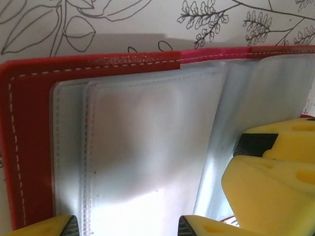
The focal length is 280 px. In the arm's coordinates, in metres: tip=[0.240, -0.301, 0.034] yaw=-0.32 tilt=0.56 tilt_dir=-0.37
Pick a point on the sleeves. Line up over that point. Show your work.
Sleeves: at (136, 140)
Going straight down, the gripper lands at: (114, 210)
Offset right in the picture ≈ 0.009 m
Offset up in the picture ≈ 0.027 m
Picture right, in the arm's axes = (cos(yaw), sin(yaw)) = (cos(-0.32), sin(-0.32)) = (0.949, -0.315)
Picture up, in the arm's axes = (-sin(yaw), cos(yaw)) = (0.315, 0.949)
Move = offset right · picture right + offset up · picture up = 0.009 · (0.949, -0.315) + 0.027 · (0.315, 0.949) = (0.017, 0.023) m
Target = tip + move = (0.240, -0.301) + (0.017, 0.023) = (0.257, -0.278) m
Distance to move = √(0.017² + 0.023²) = 0.029 m
Lined up to begin with (within 0.02 m)? 0.029 ≥ 0.02, so no
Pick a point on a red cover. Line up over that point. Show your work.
Red cover: at (25, 148)
Going straight down, the gripper lands at: (114, 210)
Offset right in the picture ≈ -0.025 m
Offset up in the picture ≈ 0.034 m
Picture right, in the arm's axes = (cos(yaw), sin(yaw)) = (cos(-0.32), sin(-0.32)) = (0.949, -0.315)
Picture up, in the arm's axes = (-sin(yaw), cos(yaw)) = (0.315, 0.949)
Move = offset right · picture right + offset up · picture up = -0.025 · (0.949, -0.315) + 0.034 · (0.315, 0.949) = (-0.013, 0.040) m
Target = tip + move = (0.240, -0.301) + (-0.013, 0.040) = (0.227, -0.261) m
Distance to move = √((-0.013)² + 0.040²) = 0.042 m
Lined up to begin with (within 0.02 m)? 0.042 ≥ 0.02, so no
